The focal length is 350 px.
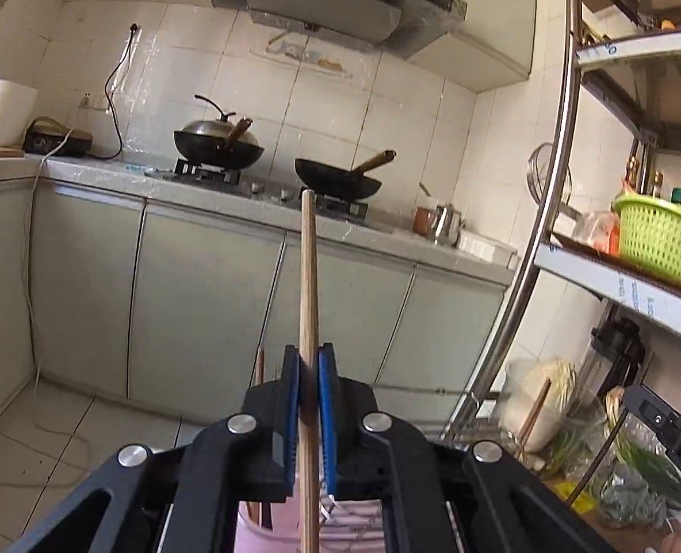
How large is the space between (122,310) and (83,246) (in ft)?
0.74

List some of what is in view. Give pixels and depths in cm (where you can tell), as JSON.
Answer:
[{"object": "light wooden chopstick", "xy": [307, 278]}, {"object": "counter", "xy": [221, 198], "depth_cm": 87.1}]

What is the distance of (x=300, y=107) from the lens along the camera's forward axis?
4.543 feet

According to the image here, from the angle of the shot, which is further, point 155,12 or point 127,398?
point 155,12

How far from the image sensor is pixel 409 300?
1086mm

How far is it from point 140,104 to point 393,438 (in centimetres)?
162.6

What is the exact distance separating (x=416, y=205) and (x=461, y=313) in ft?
2.14

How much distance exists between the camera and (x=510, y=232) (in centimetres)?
121.0

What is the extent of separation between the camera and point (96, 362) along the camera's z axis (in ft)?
3.04

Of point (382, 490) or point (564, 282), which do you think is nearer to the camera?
point (382, 490)

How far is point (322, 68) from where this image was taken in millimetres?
1350

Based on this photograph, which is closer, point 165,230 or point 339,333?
point 165,230

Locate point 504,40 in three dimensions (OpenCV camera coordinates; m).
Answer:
(0.673, -0.914, 1.061)

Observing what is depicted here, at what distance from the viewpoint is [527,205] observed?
1.13 meters

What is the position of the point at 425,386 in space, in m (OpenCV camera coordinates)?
(0.311, 0.393, 1.210)

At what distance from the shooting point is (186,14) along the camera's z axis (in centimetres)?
113.3

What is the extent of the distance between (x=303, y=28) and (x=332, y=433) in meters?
1.62

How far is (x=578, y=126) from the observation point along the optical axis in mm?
871
